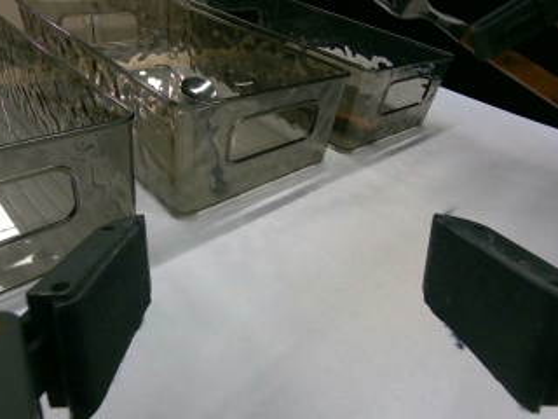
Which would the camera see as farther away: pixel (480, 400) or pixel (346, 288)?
pixel (346, 288)
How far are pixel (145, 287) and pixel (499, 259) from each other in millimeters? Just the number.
83
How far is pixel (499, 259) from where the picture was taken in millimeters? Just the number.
78
